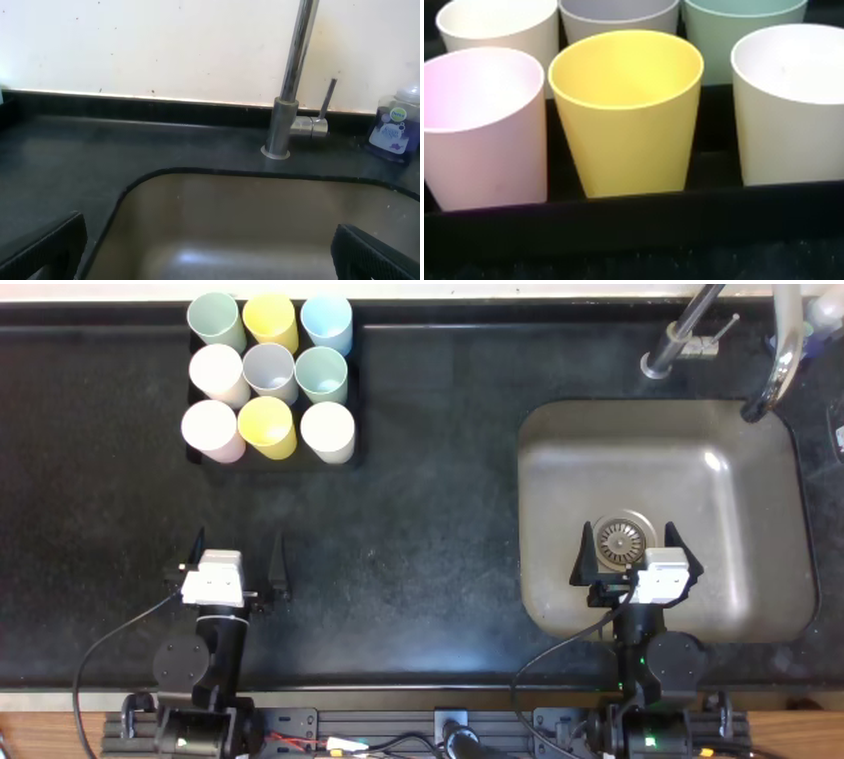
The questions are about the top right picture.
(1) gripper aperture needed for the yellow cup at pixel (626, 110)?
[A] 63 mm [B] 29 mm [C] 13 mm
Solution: [A] 63 mm
